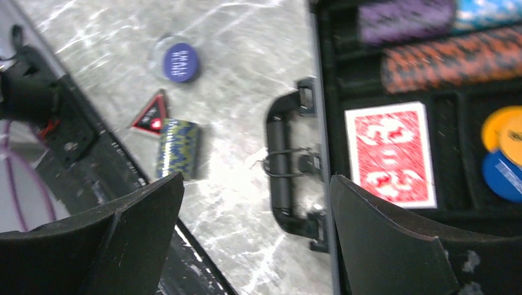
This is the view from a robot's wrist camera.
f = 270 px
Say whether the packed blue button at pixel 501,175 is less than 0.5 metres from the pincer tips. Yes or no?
yes
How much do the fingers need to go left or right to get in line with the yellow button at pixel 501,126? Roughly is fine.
Just about 20 centimetres to the right.
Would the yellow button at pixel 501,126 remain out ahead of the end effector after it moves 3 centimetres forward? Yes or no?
yes
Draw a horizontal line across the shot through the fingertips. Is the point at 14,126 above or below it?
In the shot, the point at 14,126 is above the fingertips.
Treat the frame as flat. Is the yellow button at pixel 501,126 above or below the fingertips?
The yellow button at pixel 501,126 appears above the fingertips in the frame.
